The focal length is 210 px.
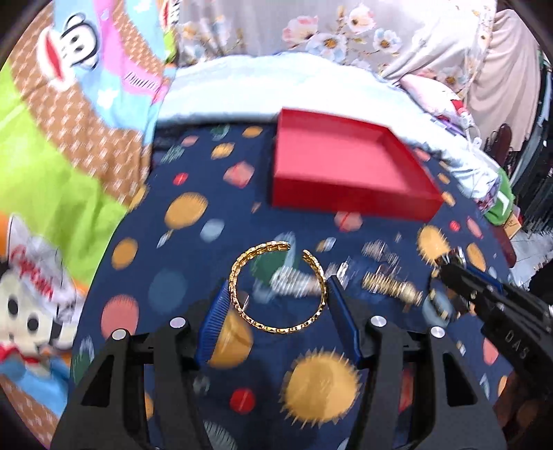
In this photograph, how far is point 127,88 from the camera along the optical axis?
0.337 m

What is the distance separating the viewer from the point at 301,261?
213 mm

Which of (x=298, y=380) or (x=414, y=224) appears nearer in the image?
(x=298, y=380)

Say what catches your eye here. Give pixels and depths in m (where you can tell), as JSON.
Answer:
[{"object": "shallow red square cardboard tray", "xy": [345, 172], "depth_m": 0.323}, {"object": "open gold chain-link bangle", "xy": [276, 287]}]

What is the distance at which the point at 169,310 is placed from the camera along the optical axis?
165 mm

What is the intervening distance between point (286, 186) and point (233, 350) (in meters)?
0.173

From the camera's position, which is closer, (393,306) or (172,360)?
(172,360)

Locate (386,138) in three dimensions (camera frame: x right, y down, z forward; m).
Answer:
(0.240, -0.187, 0.391)

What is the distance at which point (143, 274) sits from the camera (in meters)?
0.184

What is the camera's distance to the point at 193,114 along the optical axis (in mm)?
373

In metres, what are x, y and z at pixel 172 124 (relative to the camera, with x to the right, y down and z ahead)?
(-0.222, -0.214, 0.377)

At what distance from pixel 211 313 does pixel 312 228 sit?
0.581ft

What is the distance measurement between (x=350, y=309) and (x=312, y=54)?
1.240 metres

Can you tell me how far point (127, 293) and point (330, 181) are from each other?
24.5 cm

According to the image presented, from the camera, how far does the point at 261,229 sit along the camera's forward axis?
0.236m

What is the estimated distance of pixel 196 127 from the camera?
401 millimetres

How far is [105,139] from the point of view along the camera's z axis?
270mm
